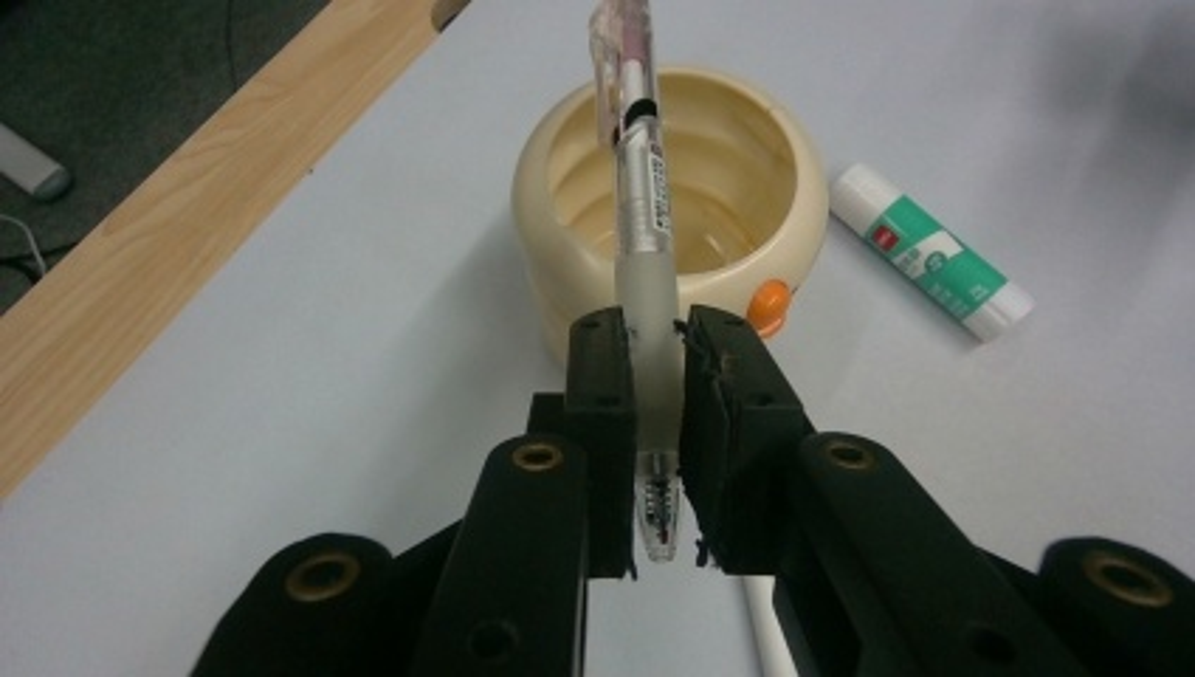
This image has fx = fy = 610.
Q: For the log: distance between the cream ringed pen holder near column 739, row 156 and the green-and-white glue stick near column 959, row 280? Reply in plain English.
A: About 114 mm, straight-line.
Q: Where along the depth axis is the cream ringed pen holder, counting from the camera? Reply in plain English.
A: Close to 229 mm.
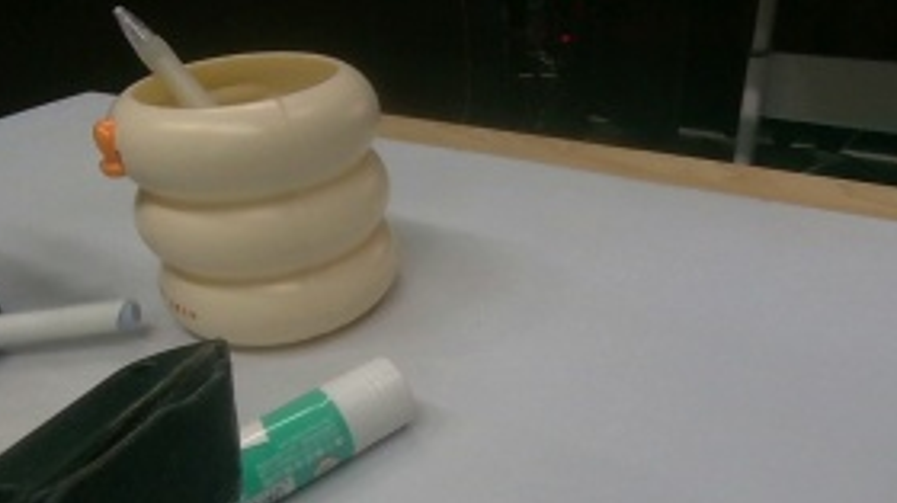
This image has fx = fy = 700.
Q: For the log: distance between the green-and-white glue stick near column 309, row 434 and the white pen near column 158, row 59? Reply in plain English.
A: About 173 mm, straight-line.
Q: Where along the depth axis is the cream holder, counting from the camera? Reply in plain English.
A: Close to 243 mm.
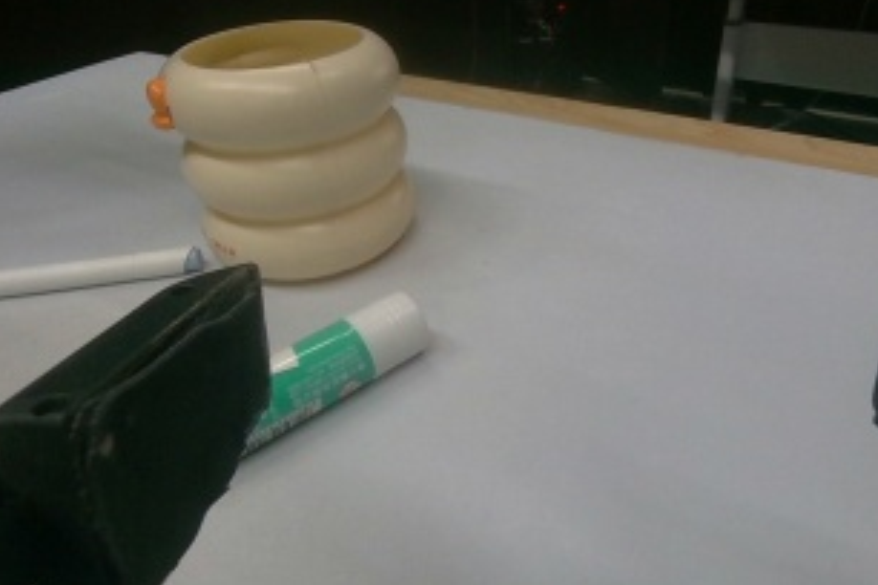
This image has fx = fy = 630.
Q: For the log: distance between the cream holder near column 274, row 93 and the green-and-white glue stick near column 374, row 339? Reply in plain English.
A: About 102 mm, straight-line.
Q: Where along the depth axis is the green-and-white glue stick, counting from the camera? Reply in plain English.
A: Close to 226 mm.
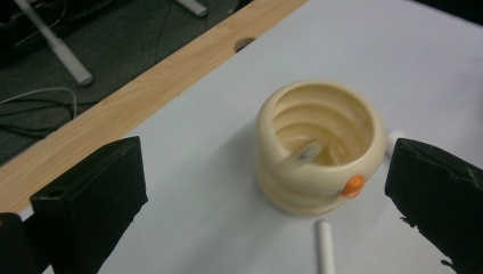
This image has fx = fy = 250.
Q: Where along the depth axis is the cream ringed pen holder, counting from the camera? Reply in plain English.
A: Close to 263 mm.
